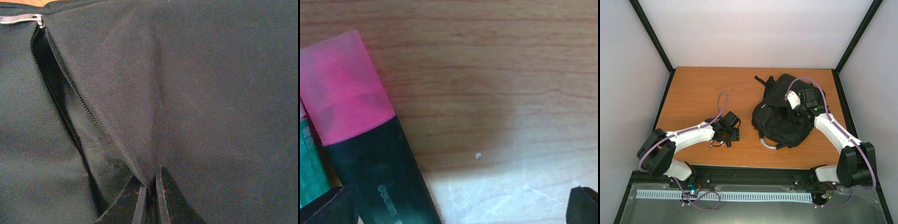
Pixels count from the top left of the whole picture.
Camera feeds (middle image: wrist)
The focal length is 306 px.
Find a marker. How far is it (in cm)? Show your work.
Position in the image: (366, 141)
Edges: (342, 182), (411, 148)
Span in pixels = sqrt((411 - 342)^2 + (182 - 148)^2) = 77 px
True span: about 2.6 cm
Depth = focal length * true span / span in pixels = 306 * 2.6 / 77 = 10.3 cm
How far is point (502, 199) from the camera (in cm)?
13.0
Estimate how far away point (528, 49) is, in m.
0.122
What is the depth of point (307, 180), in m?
0.099
